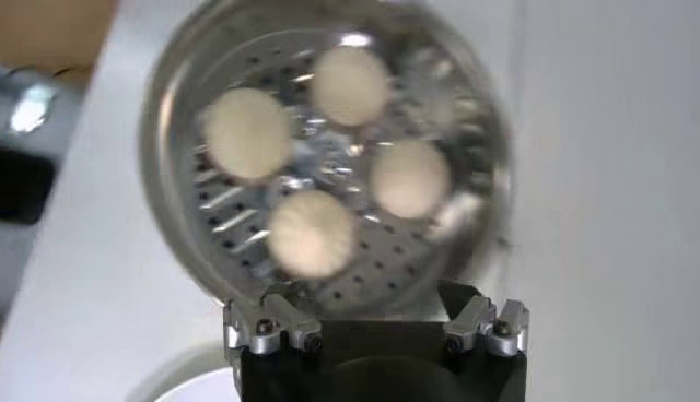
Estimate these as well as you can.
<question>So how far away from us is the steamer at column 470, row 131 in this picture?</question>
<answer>13 inches</answer>
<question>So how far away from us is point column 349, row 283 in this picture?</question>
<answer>13 inches</answer>
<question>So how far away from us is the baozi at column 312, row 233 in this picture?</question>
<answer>12 inches</answer>
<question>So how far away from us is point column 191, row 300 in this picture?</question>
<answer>17 inches</answer>
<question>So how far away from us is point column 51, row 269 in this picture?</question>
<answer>15 inches</answer>
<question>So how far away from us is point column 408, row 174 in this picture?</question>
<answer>13 inches</answer>
